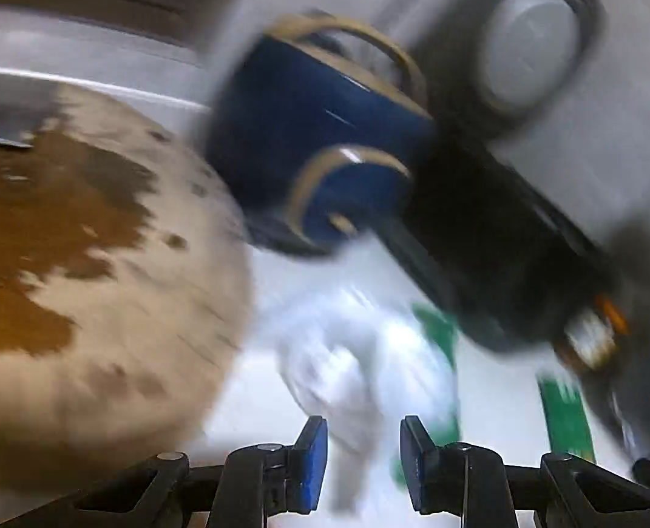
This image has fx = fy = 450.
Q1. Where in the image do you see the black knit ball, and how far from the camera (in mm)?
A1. This photo doesn't show any black knit ball.

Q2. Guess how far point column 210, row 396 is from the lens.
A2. 216 mm

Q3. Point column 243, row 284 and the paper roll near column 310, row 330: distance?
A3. I can't spot any paper roll.

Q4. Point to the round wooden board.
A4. column 57, row 294

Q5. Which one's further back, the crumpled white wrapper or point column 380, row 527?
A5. the crumpled white wrapper

